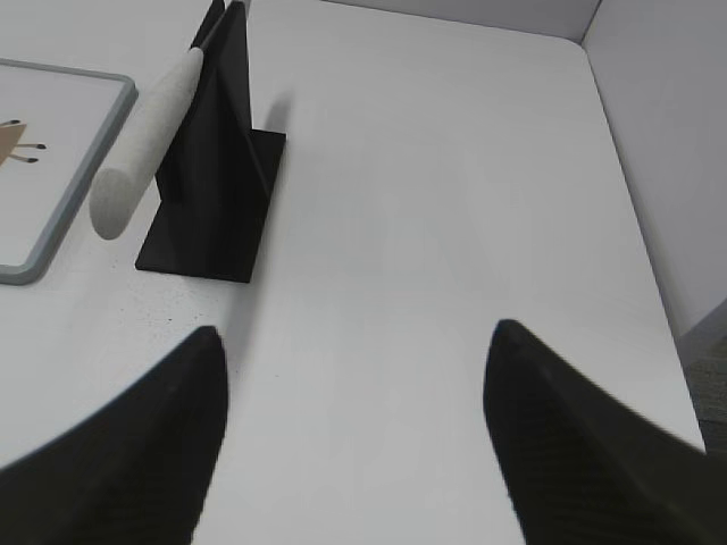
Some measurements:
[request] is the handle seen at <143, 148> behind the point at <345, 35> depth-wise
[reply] nope
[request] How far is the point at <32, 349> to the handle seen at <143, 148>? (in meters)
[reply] 0.169 meters
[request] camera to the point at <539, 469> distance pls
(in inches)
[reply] 3.7 inches
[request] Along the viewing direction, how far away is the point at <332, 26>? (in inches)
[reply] 23.7 inches
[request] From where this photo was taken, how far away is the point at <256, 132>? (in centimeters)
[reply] 48.1 centimeters
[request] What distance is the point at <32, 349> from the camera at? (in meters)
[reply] 0.343 meters
